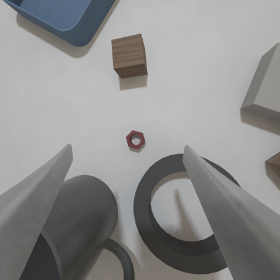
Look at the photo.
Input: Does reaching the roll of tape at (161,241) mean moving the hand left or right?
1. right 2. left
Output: 1
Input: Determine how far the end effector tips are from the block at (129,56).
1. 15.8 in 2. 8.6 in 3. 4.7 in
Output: 3
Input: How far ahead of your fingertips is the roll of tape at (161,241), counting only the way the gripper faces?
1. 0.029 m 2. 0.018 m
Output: 1
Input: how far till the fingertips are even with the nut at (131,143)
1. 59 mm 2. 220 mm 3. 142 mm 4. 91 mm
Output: 4
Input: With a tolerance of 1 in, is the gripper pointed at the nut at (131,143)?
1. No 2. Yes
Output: 1
